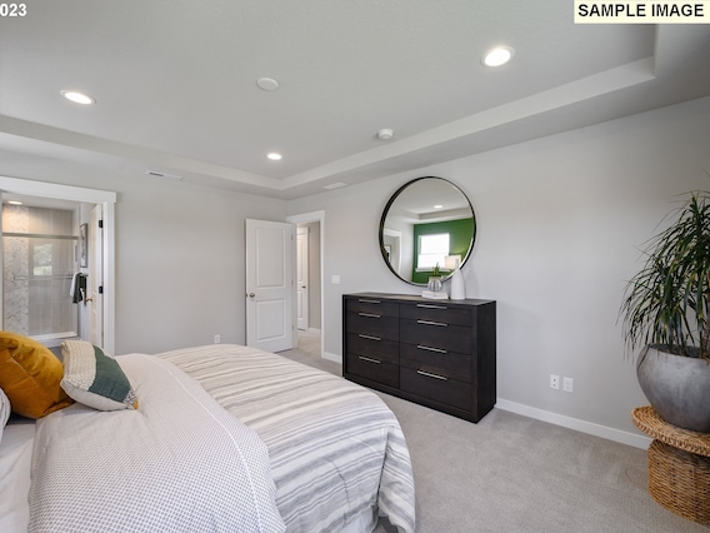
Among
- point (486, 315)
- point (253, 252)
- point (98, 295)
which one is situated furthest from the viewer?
point (253, 252)

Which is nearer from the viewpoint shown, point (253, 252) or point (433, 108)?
point (433, 108)

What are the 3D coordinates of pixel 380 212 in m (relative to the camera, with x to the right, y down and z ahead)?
(0.32, -0.67, 3.90)

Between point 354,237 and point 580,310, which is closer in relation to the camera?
point 580,310

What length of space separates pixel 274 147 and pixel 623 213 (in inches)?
120

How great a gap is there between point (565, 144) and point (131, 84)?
10.5 feet

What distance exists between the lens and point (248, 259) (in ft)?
15.3

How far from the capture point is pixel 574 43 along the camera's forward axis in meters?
1.68

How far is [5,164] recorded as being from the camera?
3.11 meters

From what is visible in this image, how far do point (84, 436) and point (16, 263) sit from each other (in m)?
5.69

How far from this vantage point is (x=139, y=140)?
3126 mm

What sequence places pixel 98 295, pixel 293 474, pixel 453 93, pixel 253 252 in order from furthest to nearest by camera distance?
pixel 253 252 → pixel 98 295 → pixel 453 93 → pixel 293 474

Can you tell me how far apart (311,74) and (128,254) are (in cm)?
306

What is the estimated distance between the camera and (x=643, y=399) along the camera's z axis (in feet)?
7.19

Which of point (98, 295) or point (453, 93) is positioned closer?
point (453, 93)

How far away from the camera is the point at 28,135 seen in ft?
9.09

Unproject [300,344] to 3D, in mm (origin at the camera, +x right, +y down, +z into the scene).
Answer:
(-902, 1319, 5454)

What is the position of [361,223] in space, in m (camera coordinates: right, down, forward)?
(0.10, -0.56, 4.13)

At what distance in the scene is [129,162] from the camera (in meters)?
3.36

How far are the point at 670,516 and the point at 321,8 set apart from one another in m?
3.10

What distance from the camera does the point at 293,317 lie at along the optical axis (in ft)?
17.0

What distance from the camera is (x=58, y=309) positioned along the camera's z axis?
538 centimetres

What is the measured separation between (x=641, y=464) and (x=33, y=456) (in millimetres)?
3141
